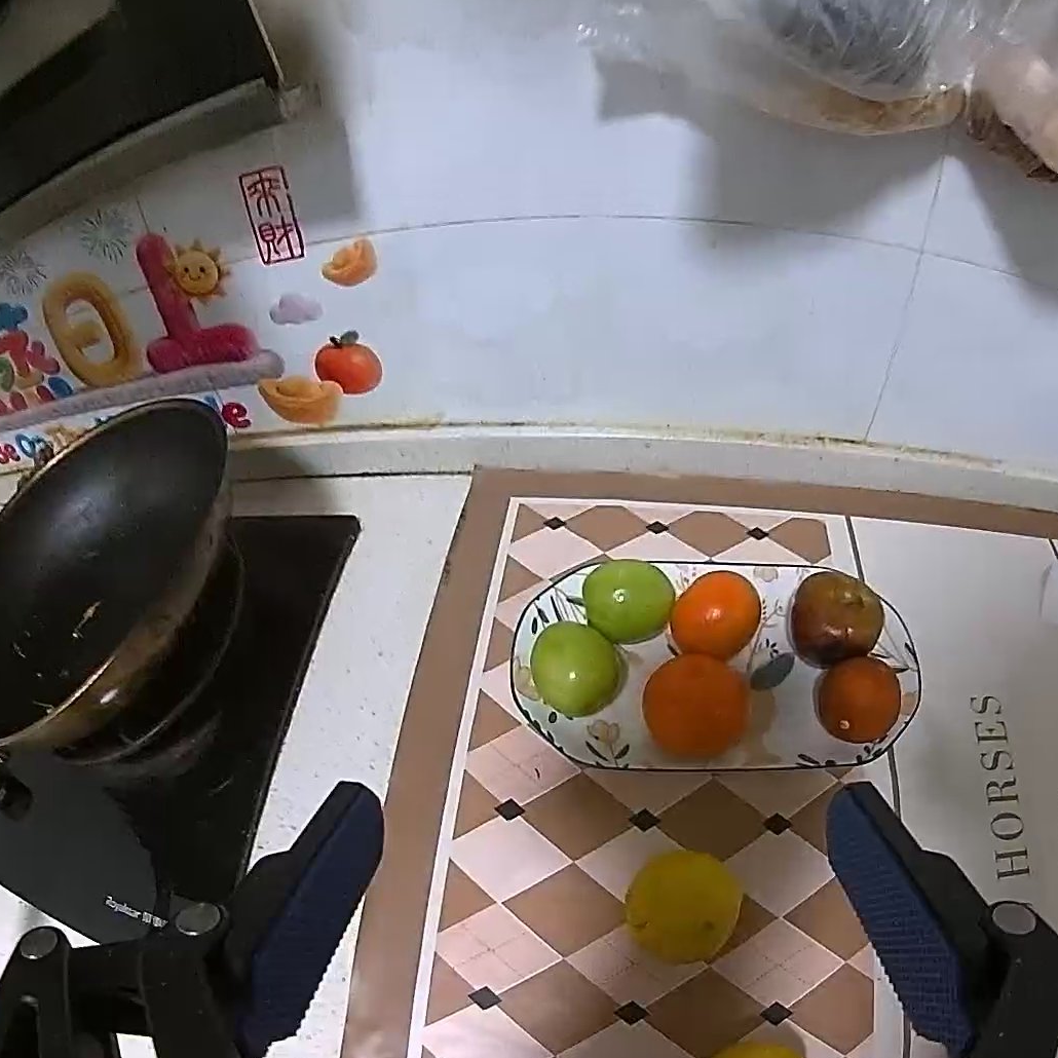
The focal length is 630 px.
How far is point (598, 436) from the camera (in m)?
0.513
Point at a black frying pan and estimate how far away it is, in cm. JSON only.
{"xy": [74, 594], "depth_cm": 39.8}
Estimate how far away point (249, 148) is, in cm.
30.0
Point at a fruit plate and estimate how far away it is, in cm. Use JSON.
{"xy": [788, 738], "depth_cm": 38.7}
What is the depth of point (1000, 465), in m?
0.493
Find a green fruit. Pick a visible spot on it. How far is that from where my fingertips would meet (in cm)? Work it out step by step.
Where the fingertips would meet: at (599, 776), depth ≈ 13.1 cm
Green fruit: at (628, 598), depth ≈ 39.7 cm
Ahead = object depth - fingertip depth = 39.7 - 13.1 = 26.6 cm
Right of the fingertips ≈ 1.8 cm
Down from the fingertips ≈ -4.4 cm
Total distance = √(ahead² + right² + down²) = √(26.6² + 1.8² + (-4.4)²) = 27.0 cm
